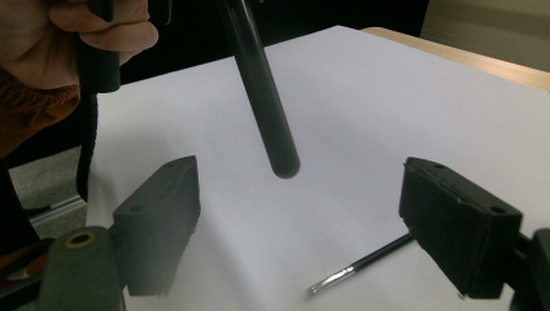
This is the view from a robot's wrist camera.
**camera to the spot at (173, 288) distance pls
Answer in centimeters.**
19.7 cm.

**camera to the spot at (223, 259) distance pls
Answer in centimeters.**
20.9 cm.

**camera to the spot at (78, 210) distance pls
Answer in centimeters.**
115.6 cm.

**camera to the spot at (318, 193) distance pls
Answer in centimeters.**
24.7 cm.

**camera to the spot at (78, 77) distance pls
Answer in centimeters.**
18.3 cm.

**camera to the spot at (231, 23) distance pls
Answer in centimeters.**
10.0 cm.

